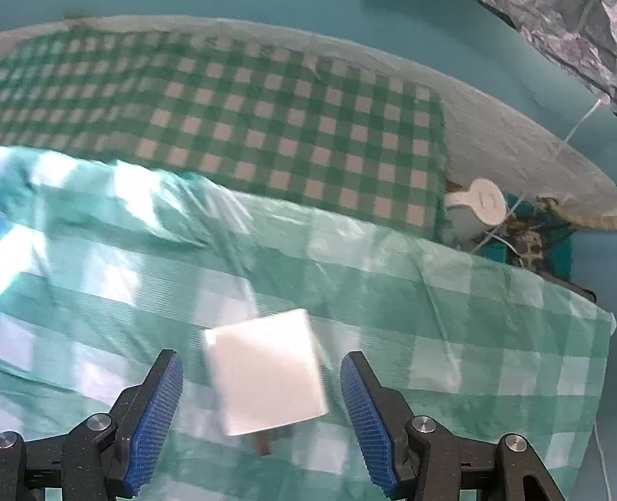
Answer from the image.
Which is further into the scene, the checked cloth seen at 383,303 or the white block seen at 267,374?
Answer: The checked cloth.
distance camera the surface at 56,260
Use mm.
Answer: About 154 mm.
From the camera, how far is the surface at 301,7? Use mm.
Answer: About 514 mm.
What distance is the surface at 300,34 from the camera at? Use mm.
Answer: About 579 mm.
